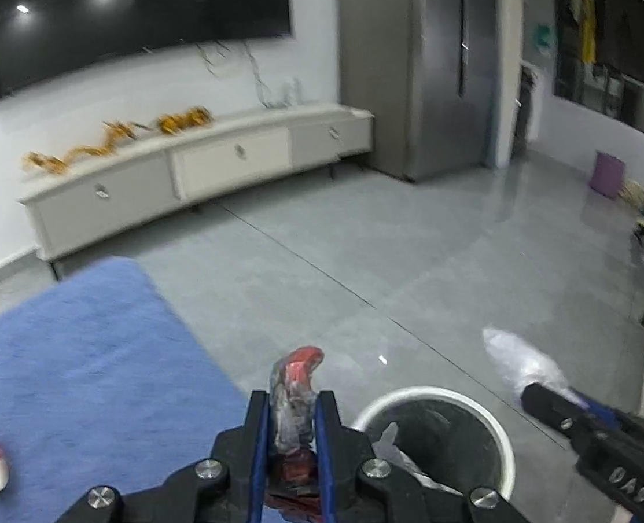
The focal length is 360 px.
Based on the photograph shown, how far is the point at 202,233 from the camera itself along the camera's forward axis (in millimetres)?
1476

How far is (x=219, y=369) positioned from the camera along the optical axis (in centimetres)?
28.3

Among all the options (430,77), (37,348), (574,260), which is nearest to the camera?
(37,348)

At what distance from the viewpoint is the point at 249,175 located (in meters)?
1.626

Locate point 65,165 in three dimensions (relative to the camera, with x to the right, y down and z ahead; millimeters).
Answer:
(-1019, -430, 1131)

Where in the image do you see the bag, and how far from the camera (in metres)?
(518,360), 0.176 metres

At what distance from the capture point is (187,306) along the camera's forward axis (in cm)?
106.8

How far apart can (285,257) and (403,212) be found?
68.4 centimetres

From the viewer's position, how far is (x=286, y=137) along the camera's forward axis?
1.668m

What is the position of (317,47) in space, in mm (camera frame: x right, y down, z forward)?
(2, -1298, 1859)

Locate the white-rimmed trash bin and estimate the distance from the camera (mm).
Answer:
[437,398], 498 mm

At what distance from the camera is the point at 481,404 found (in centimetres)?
77.3

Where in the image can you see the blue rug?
[37, 380]

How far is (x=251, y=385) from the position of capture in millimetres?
816

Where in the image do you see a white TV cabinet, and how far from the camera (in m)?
[205,166], 1.455 m

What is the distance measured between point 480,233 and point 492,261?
24.3cm

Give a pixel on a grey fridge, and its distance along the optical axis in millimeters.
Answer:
[414,45], 1573 millimeters

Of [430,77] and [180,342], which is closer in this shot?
[180,342]

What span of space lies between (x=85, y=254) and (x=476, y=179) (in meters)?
2.334

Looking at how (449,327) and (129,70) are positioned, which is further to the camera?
(129,70)

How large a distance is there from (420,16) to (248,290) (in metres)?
1.591

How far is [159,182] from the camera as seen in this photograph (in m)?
1.337
